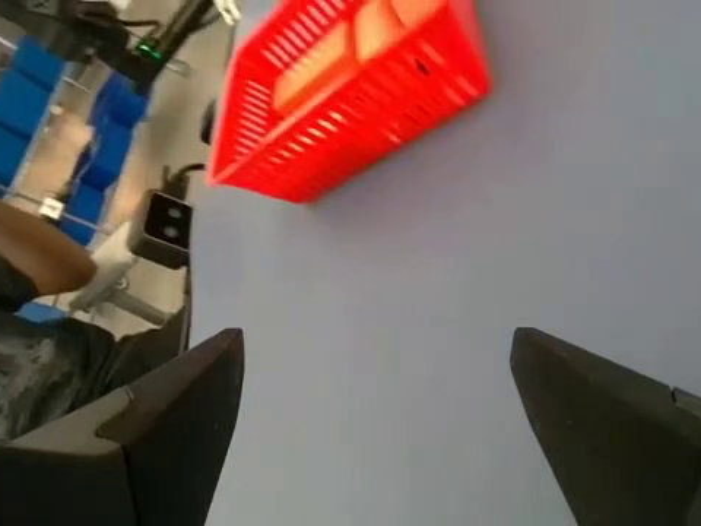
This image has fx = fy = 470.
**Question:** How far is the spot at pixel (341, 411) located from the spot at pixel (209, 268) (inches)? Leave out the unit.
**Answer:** 6.8

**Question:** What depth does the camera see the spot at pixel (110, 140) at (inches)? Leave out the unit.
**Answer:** 121.2

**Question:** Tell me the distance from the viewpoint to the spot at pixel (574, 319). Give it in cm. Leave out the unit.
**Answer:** 14.7

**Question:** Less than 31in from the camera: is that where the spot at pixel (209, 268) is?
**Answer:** Yes

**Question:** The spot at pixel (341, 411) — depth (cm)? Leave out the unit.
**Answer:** 19.9

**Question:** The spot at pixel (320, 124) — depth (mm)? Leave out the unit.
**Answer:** 207

